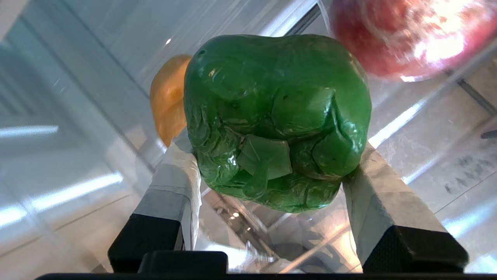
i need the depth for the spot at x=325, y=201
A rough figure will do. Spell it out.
ten centimetres
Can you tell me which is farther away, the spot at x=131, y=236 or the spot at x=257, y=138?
the spot at x=257, y=138
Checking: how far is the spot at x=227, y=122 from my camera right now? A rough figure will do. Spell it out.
nine centimetres
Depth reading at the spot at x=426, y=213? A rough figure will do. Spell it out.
seven centimetres
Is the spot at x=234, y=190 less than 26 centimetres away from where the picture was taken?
yes
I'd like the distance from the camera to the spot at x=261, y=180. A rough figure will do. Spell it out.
ten centimetres
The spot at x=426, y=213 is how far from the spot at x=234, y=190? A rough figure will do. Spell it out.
seven centimetres
